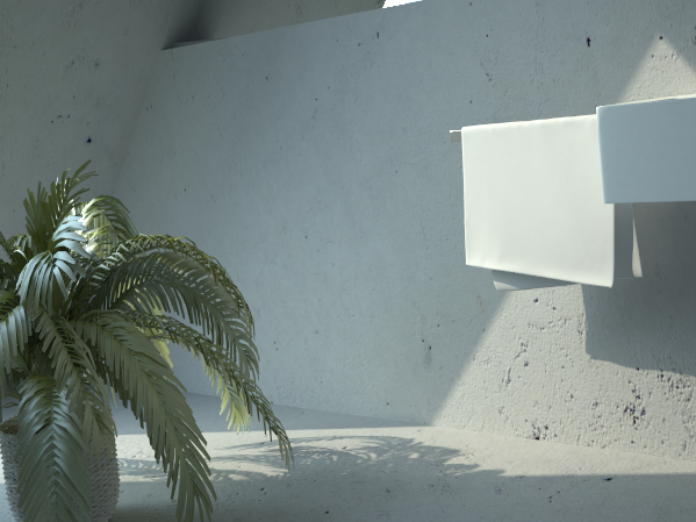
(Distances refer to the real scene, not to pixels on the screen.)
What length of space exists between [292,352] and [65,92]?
3.72ft

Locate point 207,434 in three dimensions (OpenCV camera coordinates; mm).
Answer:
(-437, 536, 3217)

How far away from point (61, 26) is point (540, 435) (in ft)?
6.17

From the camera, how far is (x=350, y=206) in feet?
10.3

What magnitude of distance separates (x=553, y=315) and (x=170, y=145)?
153 centimetres

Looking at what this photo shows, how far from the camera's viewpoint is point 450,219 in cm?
291

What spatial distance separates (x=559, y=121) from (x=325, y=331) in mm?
1166

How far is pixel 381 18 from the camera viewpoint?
2929 millimetres

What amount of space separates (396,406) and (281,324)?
50 centimetres

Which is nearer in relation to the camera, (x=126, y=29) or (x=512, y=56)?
(x=512, y=56)

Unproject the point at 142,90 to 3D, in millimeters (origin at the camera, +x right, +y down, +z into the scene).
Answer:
(-726, -603, 3591)

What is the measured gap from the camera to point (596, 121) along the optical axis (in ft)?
7.75

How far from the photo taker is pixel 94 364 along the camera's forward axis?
2.17 m

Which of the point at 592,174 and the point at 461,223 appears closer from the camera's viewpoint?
the point at 592,174

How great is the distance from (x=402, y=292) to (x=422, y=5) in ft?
2.73

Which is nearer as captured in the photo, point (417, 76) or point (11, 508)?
point (11, 508)

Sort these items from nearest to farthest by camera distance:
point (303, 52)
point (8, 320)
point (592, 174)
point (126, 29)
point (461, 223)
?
point (8, 320) < point (592, 174) < point (461, 223) < point (303, 52) < point (126, 29)

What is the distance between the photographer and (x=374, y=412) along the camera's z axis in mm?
3208

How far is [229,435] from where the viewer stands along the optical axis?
10.4 feet

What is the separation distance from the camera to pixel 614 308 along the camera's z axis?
8.67 feet

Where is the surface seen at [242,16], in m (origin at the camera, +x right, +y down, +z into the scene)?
(-0.36, -0.82, 3.43)

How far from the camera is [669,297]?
8.35 feet

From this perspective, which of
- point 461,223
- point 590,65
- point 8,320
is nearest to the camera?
point 8,320
